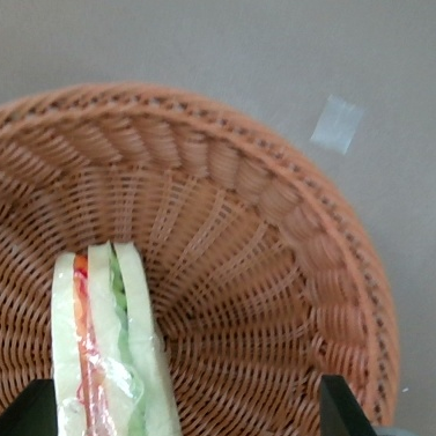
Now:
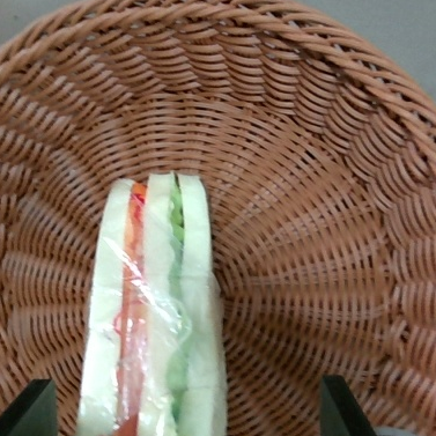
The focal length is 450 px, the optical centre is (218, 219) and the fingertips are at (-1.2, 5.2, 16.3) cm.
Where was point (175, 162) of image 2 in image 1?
[109, 231]
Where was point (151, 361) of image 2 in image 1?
[113, 424]
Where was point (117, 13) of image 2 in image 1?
[39, 114]
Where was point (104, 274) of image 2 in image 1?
[62, 351]
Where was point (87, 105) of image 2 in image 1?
[20, 187]
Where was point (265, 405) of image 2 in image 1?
[217, 424]
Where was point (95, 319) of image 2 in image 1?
[60, 395]
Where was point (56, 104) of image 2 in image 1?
out of view
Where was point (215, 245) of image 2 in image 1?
[155, 300]
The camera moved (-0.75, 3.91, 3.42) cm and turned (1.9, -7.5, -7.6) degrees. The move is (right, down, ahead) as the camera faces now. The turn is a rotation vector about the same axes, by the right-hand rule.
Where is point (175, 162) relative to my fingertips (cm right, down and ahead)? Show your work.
In image 1: (109, 231)
Lens distortion: small
Without the rotation = (109, 231) rotated by (-1.9, 7.5, 7.6) degrees = (168, 235)
Disparity in y = 235 − 162 = 73 px
Pixels from centre = 235 − 219 = 16 px
Depth = (focal length × move down − pixels from centre × move ahead) ÷ disparity = (450 × 3.91 − 16 × 3.42) ÷ 73 = (1759.5 − 54.72) ÷ 73 = 1704.78 ÷ 73 = 23.4 cm
Right of the camera = (x − centre x) × depth ÷ focal length = (175 − 218) × 23.4 ÷ 450 = -2.2 cm
Down from the camera = (y − centre y) × depth ÷ focal length = (162 − 219) × 23.4 ÷ 450 = -3.0 cm
From the fingertips = (right, down, depth) − fingertips = (-2.2, -3.0, 23.4) − (-1.2, 5.2, 16.3) = (-1.0, -8.2, 7.1) cm
Between the fingers? no
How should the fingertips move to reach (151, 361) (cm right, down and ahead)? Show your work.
In image 1: (113, 424)
Lens distortion: small
Without the rotation = (113, 424) rotated by (-1.9, 7.5, 7.6) degrees = (146, 425)
Disparity in y = 425 − 361 = 64 px
Pixels from centre = 425 − 219 = 206 px
Depth = (focal length × move down − pixels from centre × move ahead) ÷ disparity = (450 × 3.91 − 206 × 3.42) ÷ 64 = (1759.5 − 704.52) ÷ 64 = 1054.98 ÷ 64 = 16.5 cm
Right of the camera = (x − centre x) × depth ÷ focal length = (151 − 218) × 16.5 ÷ 450 = -2.5 cm
Down from the camera = (y − centre y) × depth ÷ focal length = (361 − 219) × 16.5 ÷ 450 = 5.2 cm
From the fingertips = (right, down, depth) − fingertips = (-2.5, 5.2, 16.5) − (-1.2, 5.2, 16.3) = (-1.3, 0.0, 0.2) cm
Between the fingers? yes
